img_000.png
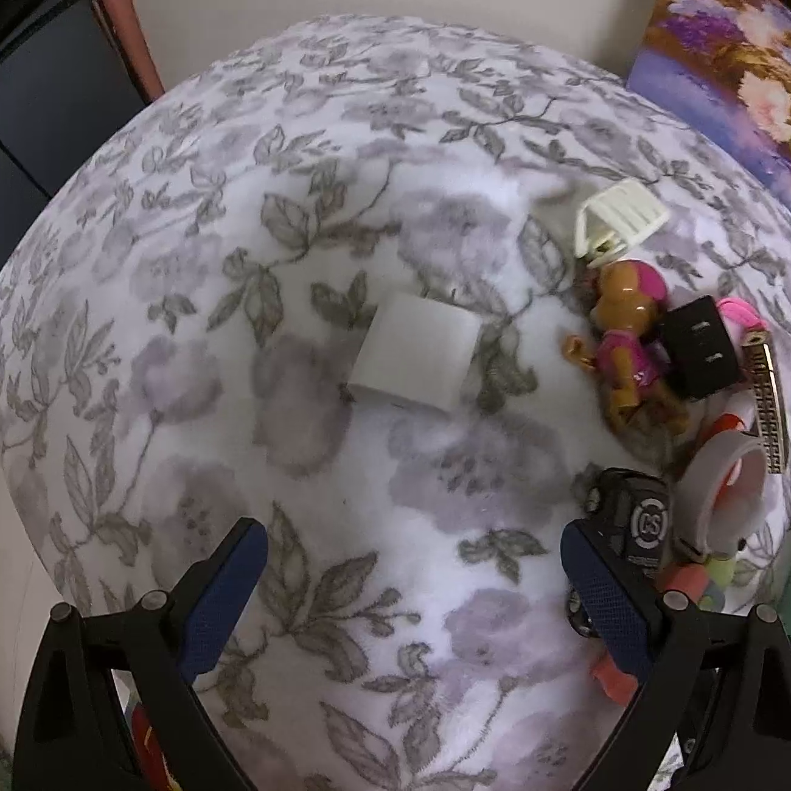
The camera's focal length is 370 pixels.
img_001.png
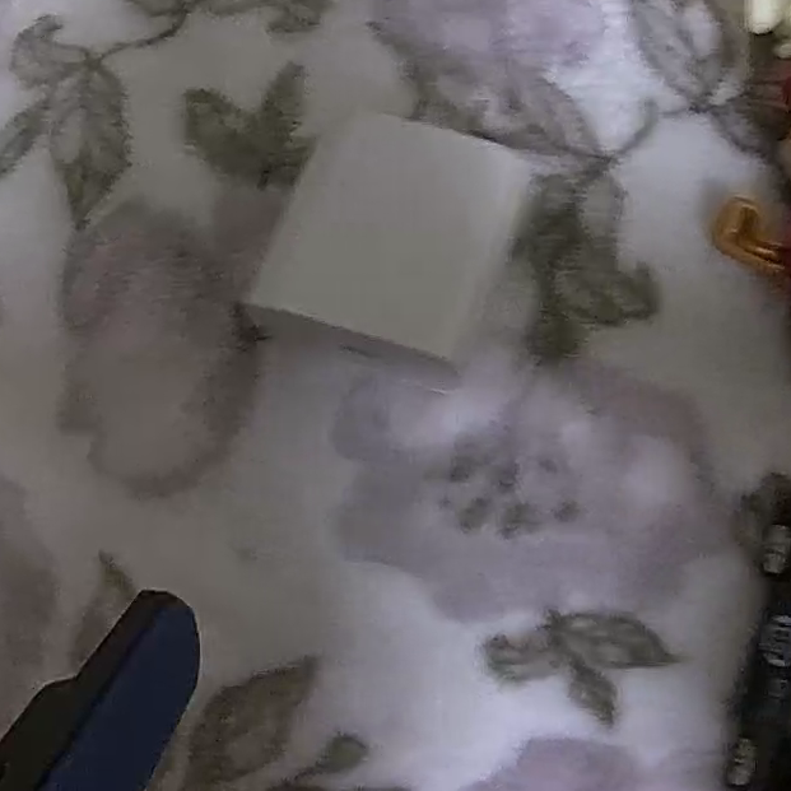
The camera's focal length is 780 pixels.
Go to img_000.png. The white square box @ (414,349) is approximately 0.041 m in width.
